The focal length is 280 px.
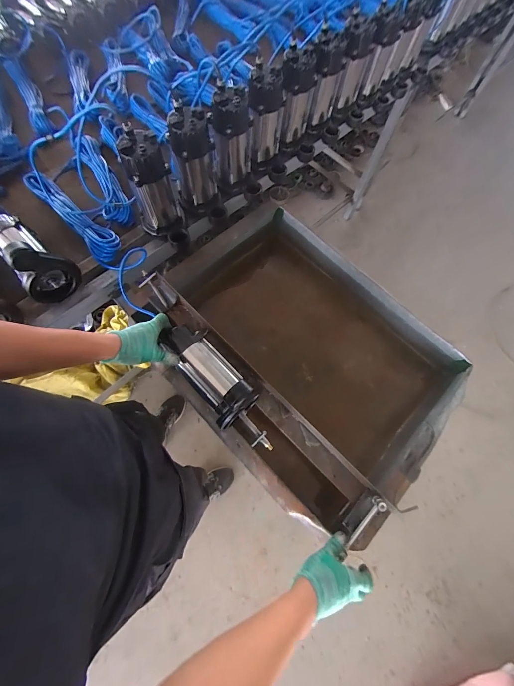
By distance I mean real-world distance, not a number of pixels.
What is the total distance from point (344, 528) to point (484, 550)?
1.182 metres

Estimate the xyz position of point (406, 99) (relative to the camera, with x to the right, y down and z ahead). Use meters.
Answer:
(0.607, -0.988, 1.140)

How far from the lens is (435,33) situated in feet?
3.374

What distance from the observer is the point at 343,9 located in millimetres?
758

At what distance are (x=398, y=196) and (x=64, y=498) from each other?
2197 mm

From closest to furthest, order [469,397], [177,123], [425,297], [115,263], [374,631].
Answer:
1. [177,123]
2. [115,263]
3. [374,631]
4. [469,397]
5. [425,297]

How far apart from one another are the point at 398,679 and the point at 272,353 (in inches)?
53.96

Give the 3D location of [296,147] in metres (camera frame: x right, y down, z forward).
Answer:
(0.127, -0.625, 0.896)

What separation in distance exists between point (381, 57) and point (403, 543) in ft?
6.035

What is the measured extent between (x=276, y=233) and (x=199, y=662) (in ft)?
3.052

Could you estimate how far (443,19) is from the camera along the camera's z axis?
1002mm

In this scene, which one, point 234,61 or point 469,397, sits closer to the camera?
point 234,61

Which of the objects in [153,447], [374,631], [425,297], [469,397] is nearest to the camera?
[153,447]

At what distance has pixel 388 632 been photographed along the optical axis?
3.710 ft

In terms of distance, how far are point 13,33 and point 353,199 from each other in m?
1.553

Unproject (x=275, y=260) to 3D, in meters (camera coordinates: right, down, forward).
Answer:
(0.062, -0.279, 0.955)

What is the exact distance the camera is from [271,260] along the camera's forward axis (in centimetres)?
95.6

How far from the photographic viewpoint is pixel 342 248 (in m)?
1.857

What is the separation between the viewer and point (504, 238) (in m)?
1.812

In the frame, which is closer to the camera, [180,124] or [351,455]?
[180,124]

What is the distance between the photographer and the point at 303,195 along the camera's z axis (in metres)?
1.857

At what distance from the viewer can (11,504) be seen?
0.208m
